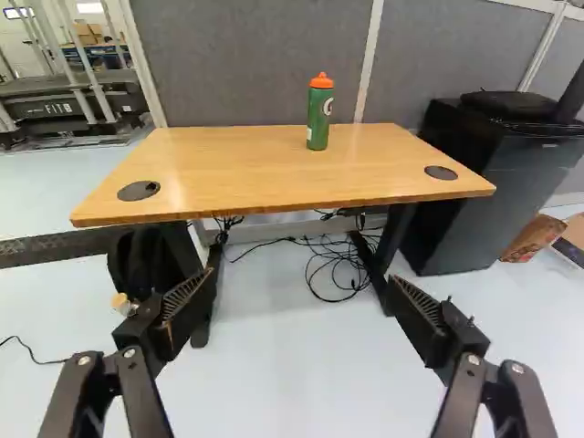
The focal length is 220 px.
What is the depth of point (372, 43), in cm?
82.8
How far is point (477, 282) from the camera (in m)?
1.133
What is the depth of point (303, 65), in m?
0.838
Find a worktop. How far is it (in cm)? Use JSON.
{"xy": [265, 174], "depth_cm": 59.1}
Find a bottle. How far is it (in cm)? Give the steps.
Position in the image: (320, 119)
Endpoints: (308, 111), (331, 111)
Size in the image = 331 − 308 = 23 px
Real size ≈ 6.9 cm
Distance from the camera = focal length × real size / size in the image = 220 × 6.9 / 23 = 66.0 cm
